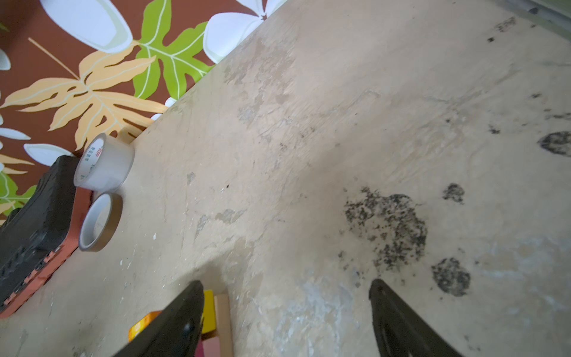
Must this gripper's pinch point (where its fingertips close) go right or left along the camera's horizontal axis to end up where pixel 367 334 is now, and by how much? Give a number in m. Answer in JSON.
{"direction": "right", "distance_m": 0.054}

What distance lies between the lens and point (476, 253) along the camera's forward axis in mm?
117

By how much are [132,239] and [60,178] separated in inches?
8.94

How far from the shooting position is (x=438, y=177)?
0.138 metres

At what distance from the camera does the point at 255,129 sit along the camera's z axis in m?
0.243

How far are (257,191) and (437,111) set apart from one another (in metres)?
0.168

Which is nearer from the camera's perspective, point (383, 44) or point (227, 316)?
point (227, 316)

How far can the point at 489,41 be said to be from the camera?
15.3 centimetres

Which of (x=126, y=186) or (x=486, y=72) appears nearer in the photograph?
(x=486, y=72)

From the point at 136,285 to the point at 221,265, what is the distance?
139mm

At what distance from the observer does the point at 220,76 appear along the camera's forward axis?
0.326 meters

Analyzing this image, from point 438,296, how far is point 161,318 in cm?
14.4

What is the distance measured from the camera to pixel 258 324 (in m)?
0.162

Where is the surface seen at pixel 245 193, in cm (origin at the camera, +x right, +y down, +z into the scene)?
(-4.3, 1.6, 21.6)

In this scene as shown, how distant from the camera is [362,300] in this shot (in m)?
0.136

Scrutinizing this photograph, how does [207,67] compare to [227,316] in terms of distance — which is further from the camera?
[207,67]

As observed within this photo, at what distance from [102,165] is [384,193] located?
16.60 inches

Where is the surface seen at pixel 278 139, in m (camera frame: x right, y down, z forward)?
(-0.007, -0.039, 0.220)

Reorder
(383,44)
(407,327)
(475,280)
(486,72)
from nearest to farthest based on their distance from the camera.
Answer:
(407,327) < (475,280) < (486,72) < (383,44)

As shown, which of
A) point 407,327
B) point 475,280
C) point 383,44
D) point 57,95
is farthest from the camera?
point 57,95

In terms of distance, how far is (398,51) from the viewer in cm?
18.6

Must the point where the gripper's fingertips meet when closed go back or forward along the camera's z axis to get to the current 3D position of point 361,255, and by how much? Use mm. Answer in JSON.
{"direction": "forward", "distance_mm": 50}

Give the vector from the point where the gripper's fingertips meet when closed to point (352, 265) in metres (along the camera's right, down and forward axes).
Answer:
(0.050, 0.009, 0.051)

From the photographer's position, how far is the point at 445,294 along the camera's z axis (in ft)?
0.386

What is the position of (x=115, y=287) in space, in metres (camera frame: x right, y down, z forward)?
(-0.229, 0.138, 0.270)

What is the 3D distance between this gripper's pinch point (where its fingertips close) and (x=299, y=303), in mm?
72

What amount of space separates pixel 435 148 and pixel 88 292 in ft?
1.517
